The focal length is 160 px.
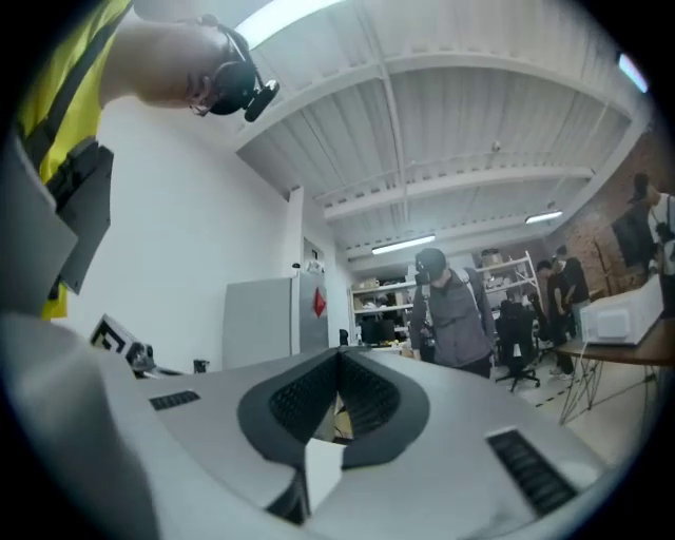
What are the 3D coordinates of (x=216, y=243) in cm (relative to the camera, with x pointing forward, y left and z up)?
(101.0, 90.6, 17.9)

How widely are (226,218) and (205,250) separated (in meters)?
0.336

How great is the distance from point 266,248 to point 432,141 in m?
2.132

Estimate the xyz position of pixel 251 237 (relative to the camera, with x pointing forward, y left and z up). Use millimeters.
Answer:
(1342, 799, 268)

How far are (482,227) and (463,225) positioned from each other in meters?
0.447

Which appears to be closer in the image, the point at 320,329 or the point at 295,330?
the point at 295,330

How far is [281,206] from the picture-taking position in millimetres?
1824

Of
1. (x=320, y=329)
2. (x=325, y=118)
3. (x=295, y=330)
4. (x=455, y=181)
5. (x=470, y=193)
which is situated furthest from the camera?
(x=470, y=193)

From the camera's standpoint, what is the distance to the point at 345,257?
3869 mm

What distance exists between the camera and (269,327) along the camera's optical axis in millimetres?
771

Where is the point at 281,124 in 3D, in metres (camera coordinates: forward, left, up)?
(1.195, 0.562, 1.381)

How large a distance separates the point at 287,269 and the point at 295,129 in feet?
4.730

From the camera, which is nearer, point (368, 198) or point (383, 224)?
point (368, 198)

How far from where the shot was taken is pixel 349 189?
210.4 centimetres

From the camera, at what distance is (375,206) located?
7.022 ft

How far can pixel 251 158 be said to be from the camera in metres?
1.493

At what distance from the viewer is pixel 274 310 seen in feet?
2.605

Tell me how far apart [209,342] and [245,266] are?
650mm

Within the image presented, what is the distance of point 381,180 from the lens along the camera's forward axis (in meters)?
1.956

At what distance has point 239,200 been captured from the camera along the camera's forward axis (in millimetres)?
1255

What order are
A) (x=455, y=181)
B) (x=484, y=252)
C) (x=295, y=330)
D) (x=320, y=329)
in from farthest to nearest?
1. (x=484, y=252)
2. (x=455, y=181)
3. (x=320, y=329)
4. (x=295, y=330)

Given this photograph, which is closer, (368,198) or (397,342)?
(368,198)

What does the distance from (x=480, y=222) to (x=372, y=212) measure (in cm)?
255.4
